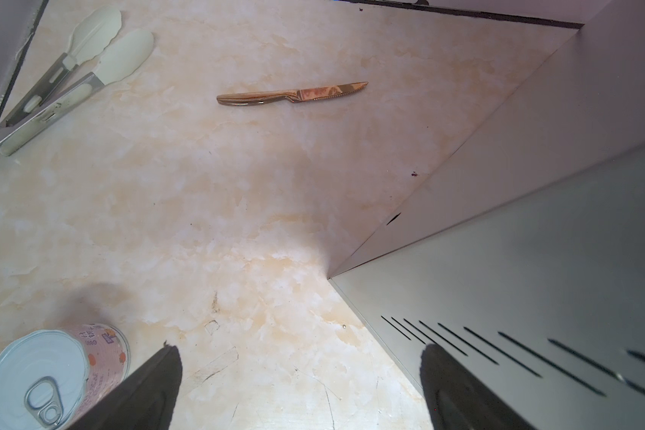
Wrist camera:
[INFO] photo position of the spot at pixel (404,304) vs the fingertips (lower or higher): higher
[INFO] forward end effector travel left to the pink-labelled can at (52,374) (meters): 0.07
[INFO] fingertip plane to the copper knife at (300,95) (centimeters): 33
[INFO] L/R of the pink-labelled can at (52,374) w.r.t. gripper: left
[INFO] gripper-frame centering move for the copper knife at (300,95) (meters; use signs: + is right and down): [0.01, -0.07]
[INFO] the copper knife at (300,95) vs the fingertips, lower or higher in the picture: higher
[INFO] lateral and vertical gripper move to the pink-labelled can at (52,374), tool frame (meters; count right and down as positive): [-0.19, 0.10]
